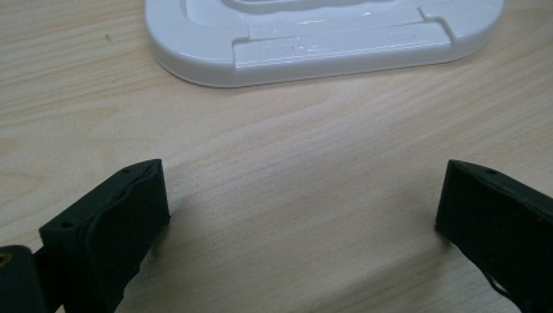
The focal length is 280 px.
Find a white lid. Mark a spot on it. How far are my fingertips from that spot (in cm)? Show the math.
Where the fingertips would meet: pixel (302, 172), depth ≈ 11.2 cm
White lid: pixel (313, 39), depth ≈ 12.0 cm
Ahead = object depth − fingertip depth = 12.0 − 11.2 = 0.8 cm
Right of the fingertips ≈ 0.6 cm
Down from the fingertips ≈ -5.6 cm
Total distance = √(ahead² + right² + down²) = √(0.8² + 0.6² + (-5.6)²) = 5.7 cm
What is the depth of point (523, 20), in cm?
14.0
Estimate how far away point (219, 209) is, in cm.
9.9
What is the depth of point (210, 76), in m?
0.12
